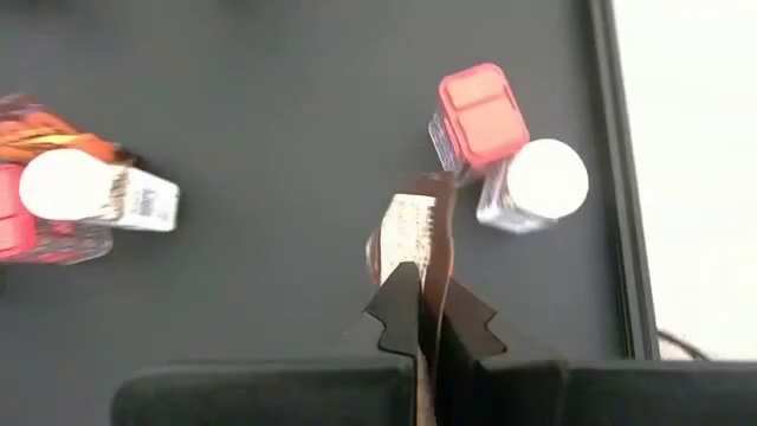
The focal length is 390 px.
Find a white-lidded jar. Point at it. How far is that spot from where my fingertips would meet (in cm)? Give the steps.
Where the fingertips would meet: at (416, 279), depth ≈ 10.9 cm
White-lidded jar: at (535, 191), depth ≈ 23.6 cm
Forward = object depth − fingertip depth = 23.6 − 10.9 = 12.7 cm
Right of the fingertips ≈ 8.6 cm
Down from the fingertips ≈ -3.3 cm
Straight-line distance = √(forward² + right² + down²) = √(12.7² + 8.6² + (-3.3)²) = 15.7 cm
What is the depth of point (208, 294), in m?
0.334
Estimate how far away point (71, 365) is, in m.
0.329
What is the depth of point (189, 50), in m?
0.368
